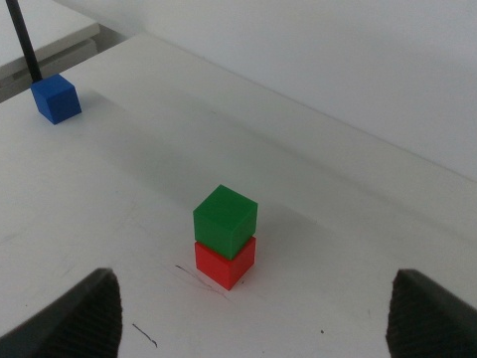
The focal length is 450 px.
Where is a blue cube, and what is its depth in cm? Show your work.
Pixel: (53, 89)
Edges: (48, 78), (64, 120)
Span in pixels = √((64 − 48)² + (120 − 78)²) = 45 px
Real span ≈ 6.9 cm
Depth = focal length × real span / span in pixels = 450 × 6.9 / 45 = 69.0 cm
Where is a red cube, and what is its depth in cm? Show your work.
Pixel: (224, 269)
Edges: (197, 267), (254, 262)
Span in pixels = √((254 − 197)² + (267 − 262)²) = 57 px
Real span ≈ 6.6 cm
Depth = focal length × real span / span in pixels = 450 × 6.6 / 57 = 52.1 cm
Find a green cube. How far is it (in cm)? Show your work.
Pixel: (226, 215)
Edges: (208, 246), (240, 195)
Span in pixels = √((240 − 208)² + (246 − 195)²) = 60 px
Real span ≈ 6.6 cm
Depth = focal length × real span / span in pixels = 450 × 6.6 / 60 = 49.5 cm
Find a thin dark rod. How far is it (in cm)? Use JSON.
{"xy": [31, 60], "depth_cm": 84.1}
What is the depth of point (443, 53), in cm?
58.0
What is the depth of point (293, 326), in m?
0.485
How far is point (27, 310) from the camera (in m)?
0.494
